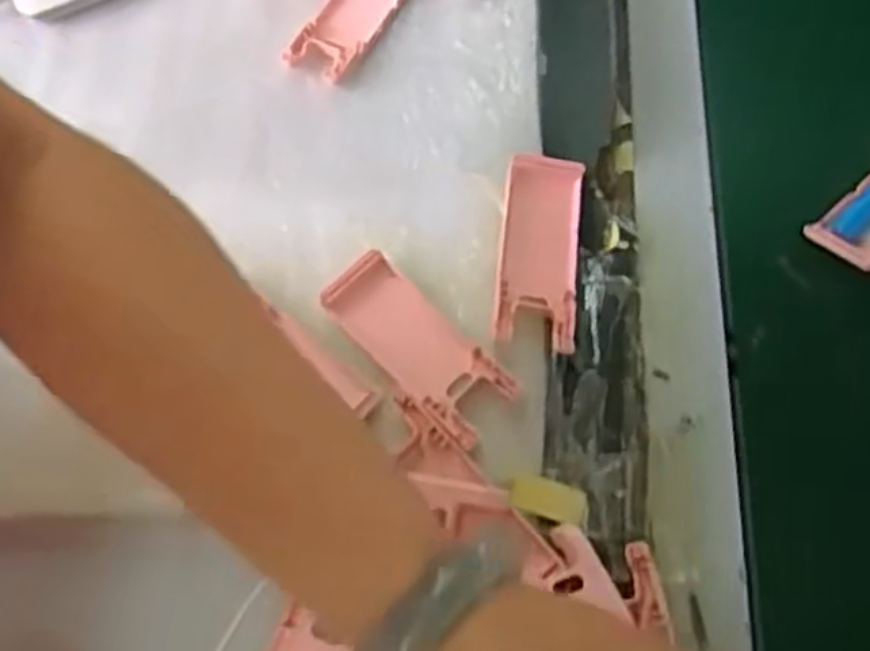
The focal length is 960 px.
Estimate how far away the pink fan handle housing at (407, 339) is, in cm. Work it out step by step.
Edges: (322, 293), (477, 441)
Physical size ≈ 10.1 cm
Size in pixels = √((477 − 322)² + (441 − 293)²) = 214 px
Depth = focal length × physical size / size in pixels = 960 × 10.1 / 214 = 45.3 cm
